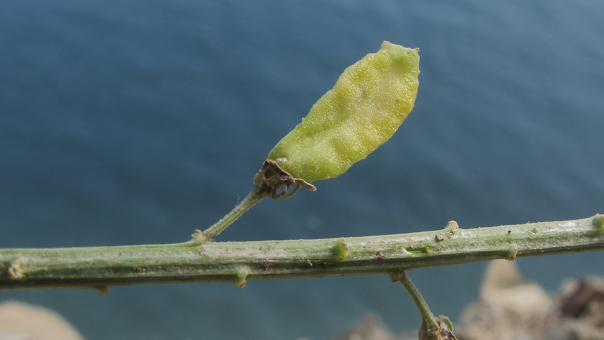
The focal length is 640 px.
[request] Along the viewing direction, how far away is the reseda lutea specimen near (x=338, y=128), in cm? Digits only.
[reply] 4.2
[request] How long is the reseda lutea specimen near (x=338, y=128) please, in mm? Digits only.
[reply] 19
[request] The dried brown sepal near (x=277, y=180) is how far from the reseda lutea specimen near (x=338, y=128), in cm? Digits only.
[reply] 0.6
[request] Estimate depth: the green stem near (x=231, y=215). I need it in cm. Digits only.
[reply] 3.9
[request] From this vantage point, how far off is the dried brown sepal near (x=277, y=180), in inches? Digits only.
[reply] 1.6
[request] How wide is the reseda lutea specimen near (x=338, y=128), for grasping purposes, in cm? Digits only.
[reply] 0.5
